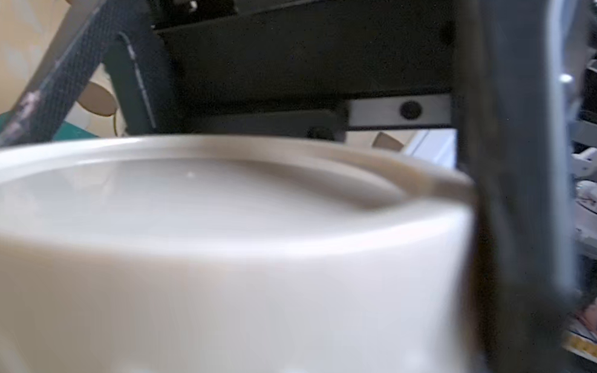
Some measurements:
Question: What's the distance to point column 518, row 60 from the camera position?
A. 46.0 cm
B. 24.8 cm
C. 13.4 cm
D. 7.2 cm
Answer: D

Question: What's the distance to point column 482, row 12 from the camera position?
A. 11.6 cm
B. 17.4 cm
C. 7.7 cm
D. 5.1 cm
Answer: C

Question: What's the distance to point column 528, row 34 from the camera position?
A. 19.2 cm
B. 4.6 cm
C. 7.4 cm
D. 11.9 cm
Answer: C

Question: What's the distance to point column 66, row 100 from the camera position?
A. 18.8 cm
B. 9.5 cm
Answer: B

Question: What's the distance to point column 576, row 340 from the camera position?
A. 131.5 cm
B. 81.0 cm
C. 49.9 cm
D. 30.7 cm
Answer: B

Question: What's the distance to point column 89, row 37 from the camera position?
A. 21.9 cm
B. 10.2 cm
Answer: B

